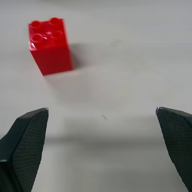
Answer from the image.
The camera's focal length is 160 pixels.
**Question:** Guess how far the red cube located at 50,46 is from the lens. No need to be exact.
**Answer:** 13 cm

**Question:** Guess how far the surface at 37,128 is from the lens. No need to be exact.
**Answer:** 8 cm

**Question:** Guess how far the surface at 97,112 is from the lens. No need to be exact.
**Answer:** 14 cm

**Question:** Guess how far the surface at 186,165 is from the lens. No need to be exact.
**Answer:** 7 cm

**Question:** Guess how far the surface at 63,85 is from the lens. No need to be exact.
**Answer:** 15 cm

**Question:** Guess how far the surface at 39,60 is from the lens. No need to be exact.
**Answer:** 13 cm

